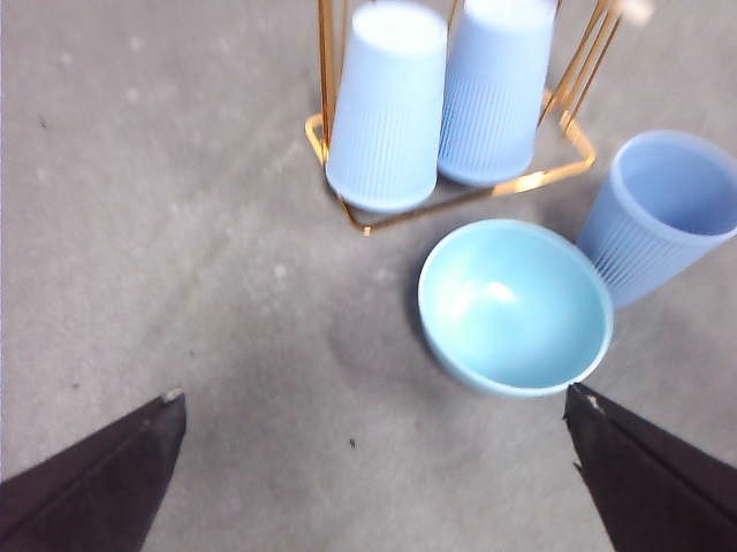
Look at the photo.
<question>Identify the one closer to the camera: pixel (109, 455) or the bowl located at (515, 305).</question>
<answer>Pixel (109, 455).</answer>
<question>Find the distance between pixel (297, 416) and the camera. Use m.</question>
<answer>0.339 metres.</answer>
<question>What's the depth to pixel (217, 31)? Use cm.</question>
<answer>53.5 centimetres.</answer>
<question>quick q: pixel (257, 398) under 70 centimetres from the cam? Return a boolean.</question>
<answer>True</answer>
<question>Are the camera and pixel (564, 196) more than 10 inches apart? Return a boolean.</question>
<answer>True</answer>
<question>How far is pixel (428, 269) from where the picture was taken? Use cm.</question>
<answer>33.3 centimetres.</answer>
